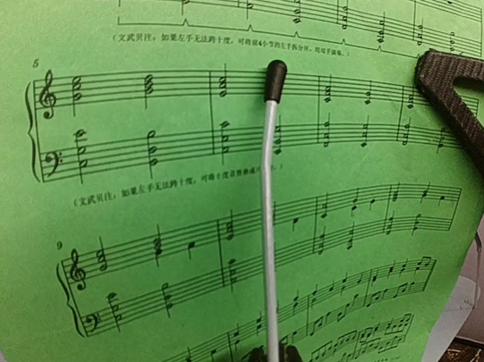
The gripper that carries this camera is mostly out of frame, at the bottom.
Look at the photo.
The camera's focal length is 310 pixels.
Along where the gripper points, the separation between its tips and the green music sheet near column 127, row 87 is 0.012 metres.
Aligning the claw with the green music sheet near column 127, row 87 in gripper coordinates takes 0.038 metres to the left and 0.084 metres up.
